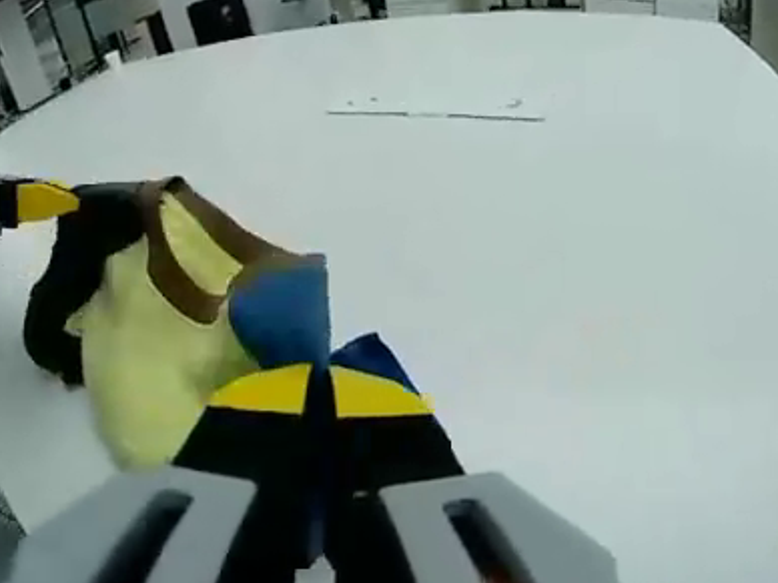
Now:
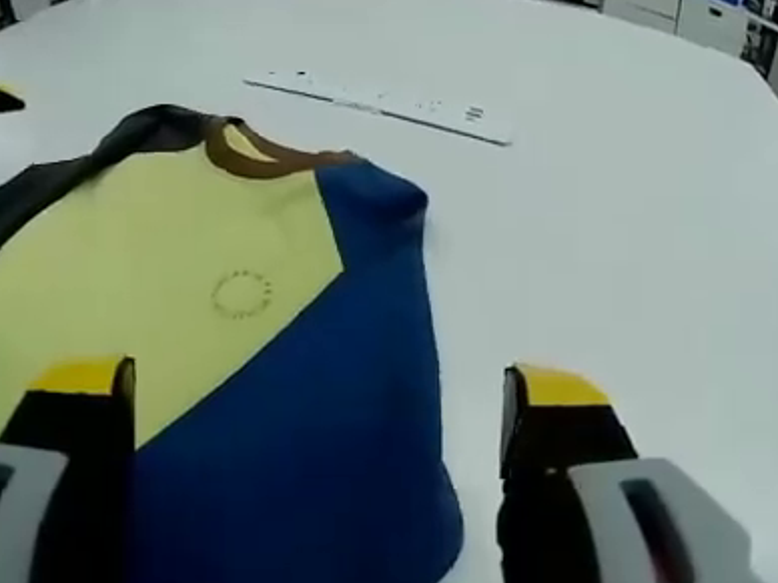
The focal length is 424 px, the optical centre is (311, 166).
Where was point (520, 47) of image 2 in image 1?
[529, 52]
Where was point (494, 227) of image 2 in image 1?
[551, 168]
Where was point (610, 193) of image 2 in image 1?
[622, 135]
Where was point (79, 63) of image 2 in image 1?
[150, 124]
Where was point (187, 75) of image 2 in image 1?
[269, 117]
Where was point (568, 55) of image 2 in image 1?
[567, 51]
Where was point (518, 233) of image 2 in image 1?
[568, 169]
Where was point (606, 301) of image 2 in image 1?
[637, 194]
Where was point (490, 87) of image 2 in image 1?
[516, 85]
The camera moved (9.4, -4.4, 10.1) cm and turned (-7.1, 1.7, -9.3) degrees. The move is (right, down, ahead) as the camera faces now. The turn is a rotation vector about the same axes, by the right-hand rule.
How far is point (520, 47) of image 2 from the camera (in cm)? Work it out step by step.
In image 1: (529, 52)
Lens distortion: too large to triangulate
Depth ≈ 50.6 cm
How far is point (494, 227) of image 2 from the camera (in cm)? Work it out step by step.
In image 1: (551, 168)
Lens distortion: too large to triangulate
Depth ≈ 24.7 cm
